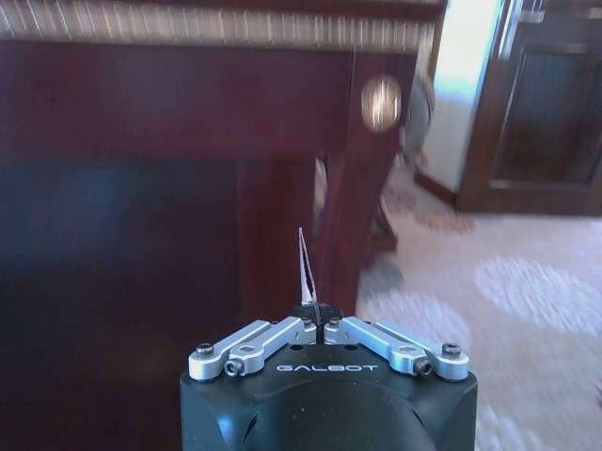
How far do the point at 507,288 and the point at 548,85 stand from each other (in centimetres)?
100.0

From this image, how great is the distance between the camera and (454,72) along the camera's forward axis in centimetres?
193.1

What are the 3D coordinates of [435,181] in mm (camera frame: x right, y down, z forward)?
(812, -271, 2140)

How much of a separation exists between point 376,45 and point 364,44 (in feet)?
0.041

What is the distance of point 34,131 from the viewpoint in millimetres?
346

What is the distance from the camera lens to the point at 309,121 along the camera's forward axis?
39.4 cm

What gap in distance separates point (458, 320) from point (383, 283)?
280 millimetres

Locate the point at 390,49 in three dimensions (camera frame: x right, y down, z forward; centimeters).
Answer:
(9.4, -18.0, 36.6)

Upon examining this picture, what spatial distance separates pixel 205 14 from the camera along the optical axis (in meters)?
0.334

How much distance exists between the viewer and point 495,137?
176.7 cm

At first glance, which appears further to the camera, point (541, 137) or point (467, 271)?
point (541, 137)

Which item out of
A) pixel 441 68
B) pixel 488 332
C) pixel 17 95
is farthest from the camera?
pixel 441 68

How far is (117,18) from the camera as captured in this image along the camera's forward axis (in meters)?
0.324

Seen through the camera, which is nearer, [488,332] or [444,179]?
[488,332]

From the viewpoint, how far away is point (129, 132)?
365mm

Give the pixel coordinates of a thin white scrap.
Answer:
[303,268]

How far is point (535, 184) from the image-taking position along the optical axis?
184.9 cm

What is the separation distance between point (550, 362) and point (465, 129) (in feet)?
4.047
